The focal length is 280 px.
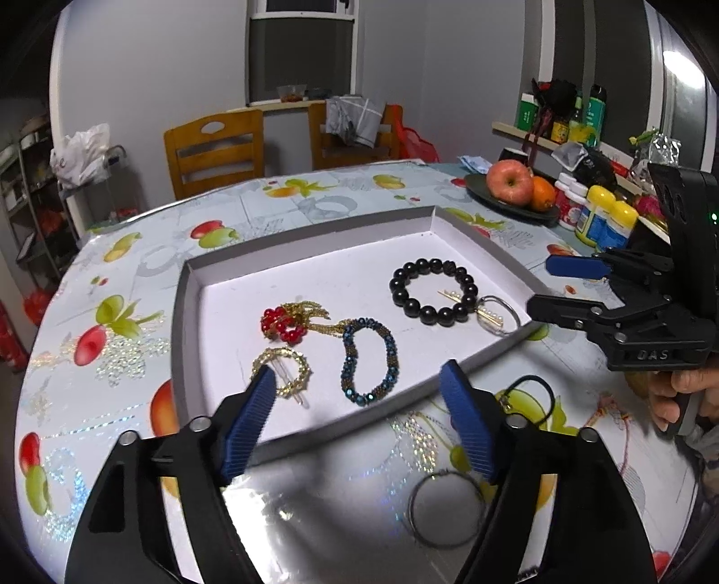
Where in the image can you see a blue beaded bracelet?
[391, 355]

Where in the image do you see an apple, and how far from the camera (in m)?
[512,182], 0.388 m

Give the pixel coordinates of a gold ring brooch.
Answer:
[307,370]

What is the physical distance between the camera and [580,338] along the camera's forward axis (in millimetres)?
215

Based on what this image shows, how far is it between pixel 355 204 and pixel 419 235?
0.130 metres

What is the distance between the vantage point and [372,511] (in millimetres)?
119

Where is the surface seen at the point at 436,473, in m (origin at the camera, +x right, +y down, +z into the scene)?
(0.045, 0.105, 0.136)

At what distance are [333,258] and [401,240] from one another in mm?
88

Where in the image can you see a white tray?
[179, 342]

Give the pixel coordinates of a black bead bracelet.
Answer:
[411,308]

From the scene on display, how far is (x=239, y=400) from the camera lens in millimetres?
87

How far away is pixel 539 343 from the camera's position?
0.695 feet

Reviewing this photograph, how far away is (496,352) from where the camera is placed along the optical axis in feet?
0.606

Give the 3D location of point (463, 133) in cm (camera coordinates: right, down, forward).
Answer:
(47.4, -75.4, 104.9)

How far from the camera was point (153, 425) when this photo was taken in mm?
140

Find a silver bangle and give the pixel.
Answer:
(514,314)

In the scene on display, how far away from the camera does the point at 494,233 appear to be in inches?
14.48

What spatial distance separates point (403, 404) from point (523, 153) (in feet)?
2.562

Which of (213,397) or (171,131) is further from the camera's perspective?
(171,131)

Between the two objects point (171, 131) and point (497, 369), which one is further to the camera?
point (171, 131)

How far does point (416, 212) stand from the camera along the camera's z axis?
1.051 ft

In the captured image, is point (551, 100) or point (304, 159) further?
point (304, 159)

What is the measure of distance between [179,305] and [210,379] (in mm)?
67
